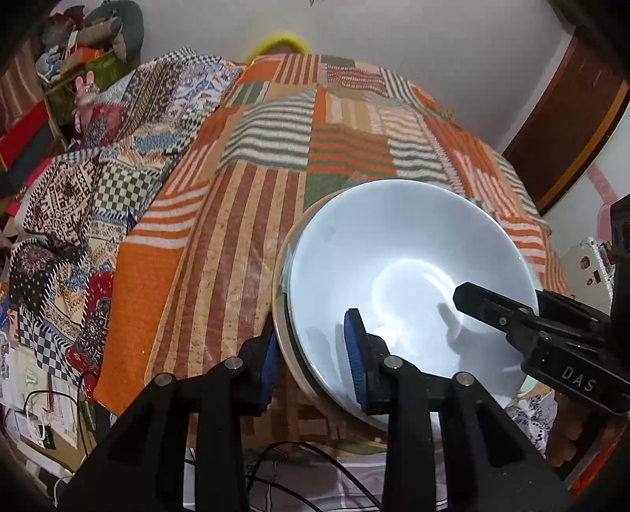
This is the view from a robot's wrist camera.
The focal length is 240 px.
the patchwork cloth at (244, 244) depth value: 199 mm
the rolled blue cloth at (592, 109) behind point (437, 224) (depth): no rolled blue cloth visible
